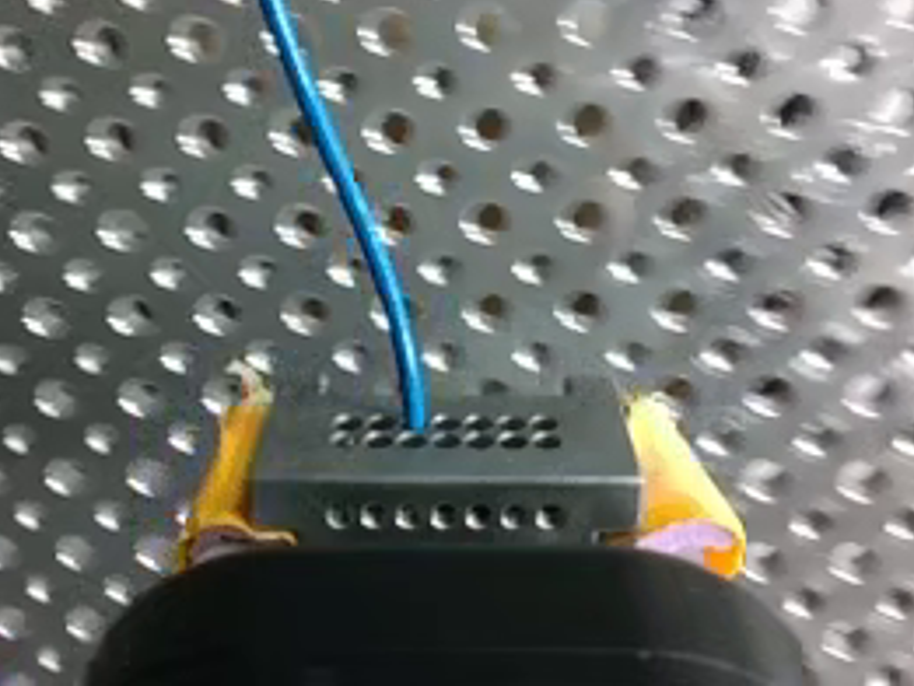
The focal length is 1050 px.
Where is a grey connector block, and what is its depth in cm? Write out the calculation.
Pixel: (520, 470)
Edge pixels: (256, 465), (634, 461)
Span in the image = sqrt((634 - 256)**2 + (465 - 461)**2) = 378 px
Real span ~ 4.3 cm
Depth = focal length * real span / span in the image = 1050 * 4.3 / 378 = 11.9 cm
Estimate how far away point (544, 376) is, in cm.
23.1
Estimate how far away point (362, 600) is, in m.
0.085
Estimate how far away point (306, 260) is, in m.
0.229
